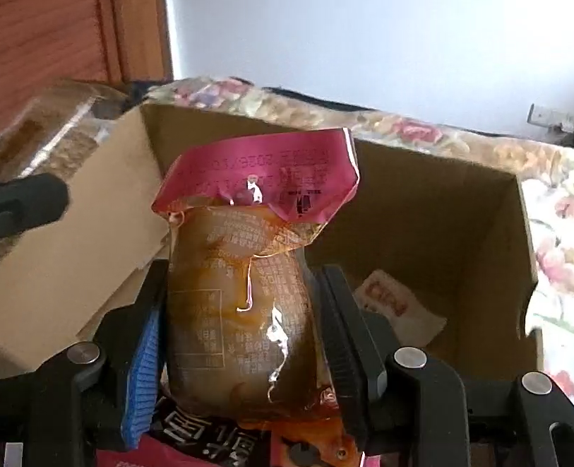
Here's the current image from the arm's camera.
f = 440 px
Input: Along the viewing direction, how far away is the spot at (363, 82)?
Output: 1.85m.
Input: Camera distance of the spot at (8, 284)?
Output: 0.24m.
Input: I need to know which of the spot at (284, 165) and the spot at (522, 24) is farther from the camera.
Output: The spot at (522, 24).
Input: What's the 3D distance the spot at (522, 24) to the spot at (8, 284)?
Output: 1.84m.
Input: What's farther from the viewpoint: the spot at (323, 449) or the spot at (146, 55)?
Output: The spot at (146, 55).
Input: What is the distance between the camera and the spot at (174, 16)?
Output: 1.98m.
Input: how far between the spot at (146, 55) and the spot at (363, 82)
Output: 1.05m.
